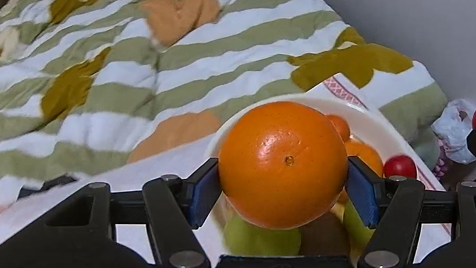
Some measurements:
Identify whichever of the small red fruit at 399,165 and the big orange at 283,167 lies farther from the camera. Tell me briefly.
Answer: My answer is the small red fruit.
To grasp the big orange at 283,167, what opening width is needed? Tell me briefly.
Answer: Just about 5.3 centimetres.
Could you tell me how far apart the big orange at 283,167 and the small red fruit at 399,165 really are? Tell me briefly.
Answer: Around 18.4 centimetres.
